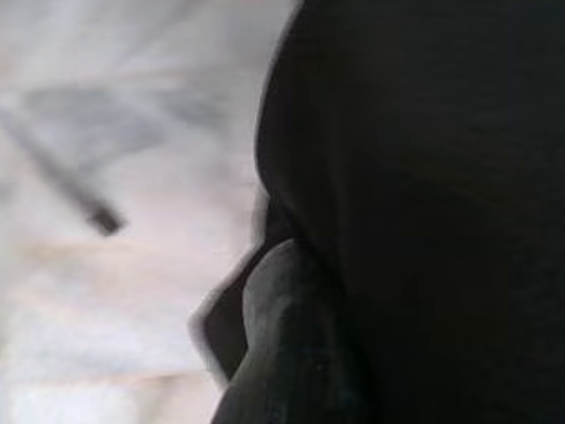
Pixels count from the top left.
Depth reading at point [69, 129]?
33.2 in
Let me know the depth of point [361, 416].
2.4 in
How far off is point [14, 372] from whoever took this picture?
30.3 in
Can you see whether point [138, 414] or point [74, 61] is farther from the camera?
point [74, 61]
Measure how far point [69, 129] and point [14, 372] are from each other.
11.6 in
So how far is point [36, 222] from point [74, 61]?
8.3 in
